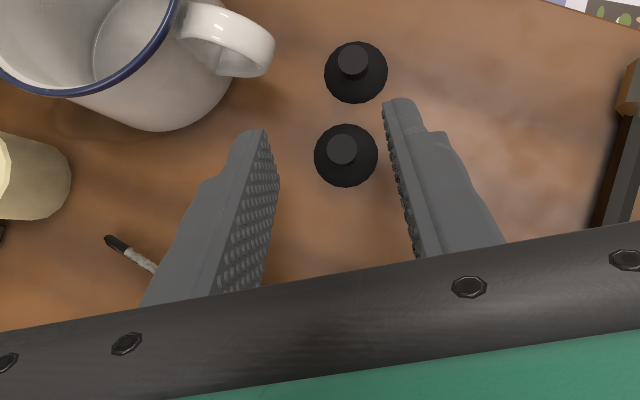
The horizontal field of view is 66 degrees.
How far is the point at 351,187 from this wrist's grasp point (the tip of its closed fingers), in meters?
0.061

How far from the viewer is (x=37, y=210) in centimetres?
24.9

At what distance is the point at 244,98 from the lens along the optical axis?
0.253m

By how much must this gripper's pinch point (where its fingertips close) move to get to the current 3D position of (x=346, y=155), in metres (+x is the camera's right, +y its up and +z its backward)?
(0.009, 0.000, -0.041)

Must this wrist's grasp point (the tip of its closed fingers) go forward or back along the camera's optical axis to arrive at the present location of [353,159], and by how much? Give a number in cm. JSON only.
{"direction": "forward", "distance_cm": 4.2}

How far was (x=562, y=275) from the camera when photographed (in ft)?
0.215

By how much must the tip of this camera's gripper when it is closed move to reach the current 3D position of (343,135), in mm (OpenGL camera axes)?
(7, 9, -42)

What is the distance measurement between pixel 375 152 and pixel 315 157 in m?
0.029

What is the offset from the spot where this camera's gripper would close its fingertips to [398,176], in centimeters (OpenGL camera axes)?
(1.8, -1.4, 5.3)

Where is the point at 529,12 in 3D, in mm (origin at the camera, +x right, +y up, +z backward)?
(100, 89, -236)

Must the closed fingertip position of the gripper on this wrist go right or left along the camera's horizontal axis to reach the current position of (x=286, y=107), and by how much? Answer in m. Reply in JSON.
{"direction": "left", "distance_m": 0.020}

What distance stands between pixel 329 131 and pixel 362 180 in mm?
29

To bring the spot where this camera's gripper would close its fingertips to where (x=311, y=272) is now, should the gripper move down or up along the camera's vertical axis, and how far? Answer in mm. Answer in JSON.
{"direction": "down", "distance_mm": 56}

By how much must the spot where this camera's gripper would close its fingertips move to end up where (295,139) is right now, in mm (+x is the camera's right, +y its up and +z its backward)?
(-15, 10, -63)

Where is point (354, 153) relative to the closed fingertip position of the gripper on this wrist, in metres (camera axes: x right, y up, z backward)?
(0.012, 0.001, -0.040)

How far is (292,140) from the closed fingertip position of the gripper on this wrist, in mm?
66

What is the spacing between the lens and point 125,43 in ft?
0.860

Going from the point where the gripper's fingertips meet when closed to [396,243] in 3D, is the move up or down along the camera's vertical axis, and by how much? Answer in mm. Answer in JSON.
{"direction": "down", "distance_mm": 41}

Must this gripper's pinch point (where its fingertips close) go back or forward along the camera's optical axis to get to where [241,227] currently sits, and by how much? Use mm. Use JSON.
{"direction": "back", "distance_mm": 54}

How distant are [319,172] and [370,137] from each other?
0.030m
